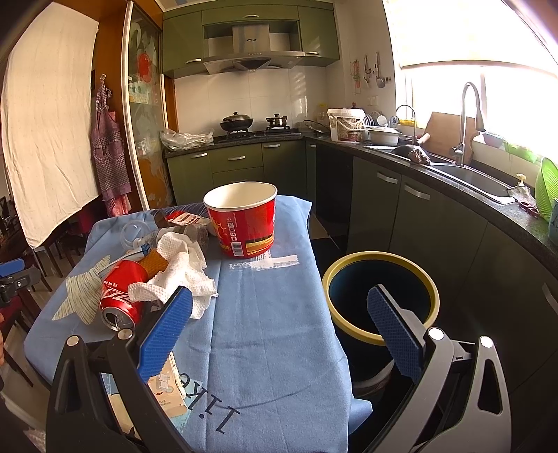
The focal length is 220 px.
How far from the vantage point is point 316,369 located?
19.7cm

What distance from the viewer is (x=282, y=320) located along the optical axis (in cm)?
26.2

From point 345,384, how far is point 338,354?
0.133ft

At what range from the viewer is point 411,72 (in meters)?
1.023

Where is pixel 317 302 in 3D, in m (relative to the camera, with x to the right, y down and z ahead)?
(0.058, 0.100, 0.284)

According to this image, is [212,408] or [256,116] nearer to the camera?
[212,408]

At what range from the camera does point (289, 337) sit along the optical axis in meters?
0.239

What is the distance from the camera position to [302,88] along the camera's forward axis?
81.12 inches

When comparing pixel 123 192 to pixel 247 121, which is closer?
pixel 123 192

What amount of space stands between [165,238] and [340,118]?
4.030 feet

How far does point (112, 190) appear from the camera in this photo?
115.3cm

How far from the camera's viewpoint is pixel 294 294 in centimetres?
30.2

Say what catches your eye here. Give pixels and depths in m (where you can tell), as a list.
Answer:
- sink (478,178)
- small carton (166,387): 0.160 m
- can (120,290): 0.245 m

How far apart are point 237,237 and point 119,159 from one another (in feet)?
4.348

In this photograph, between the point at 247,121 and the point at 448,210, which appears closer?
the point at 448,210

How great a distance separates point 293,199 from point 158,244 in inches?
15.64

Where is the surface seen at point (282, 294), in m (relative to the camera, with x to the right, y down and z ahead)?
(0.009, 0.092, 0.306)

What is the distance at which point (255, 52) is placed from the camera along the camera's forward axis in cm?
146.8
